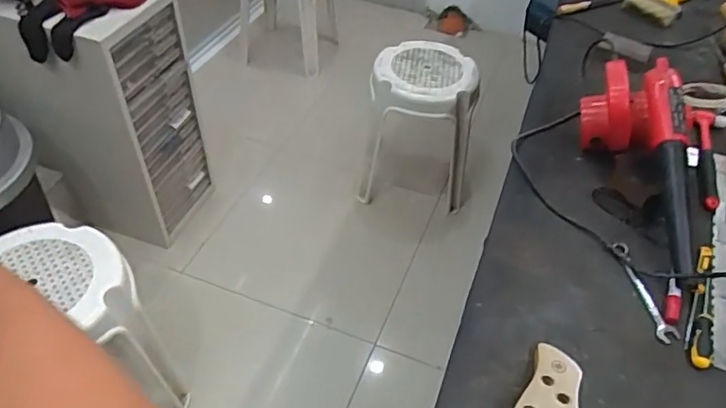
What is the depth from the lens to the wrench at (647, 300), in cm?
77.1
